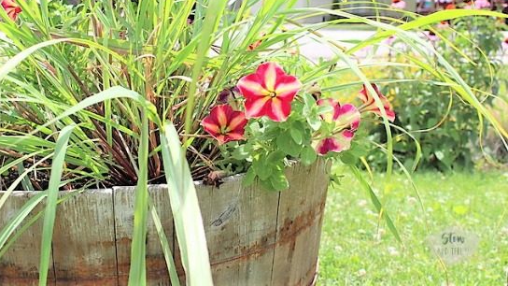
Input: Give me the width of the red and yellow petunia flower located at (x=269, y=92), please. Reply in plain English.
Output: The real-world width of the red and yellow petunia flower located at (x=269, y=92) is close to 0.068 m.
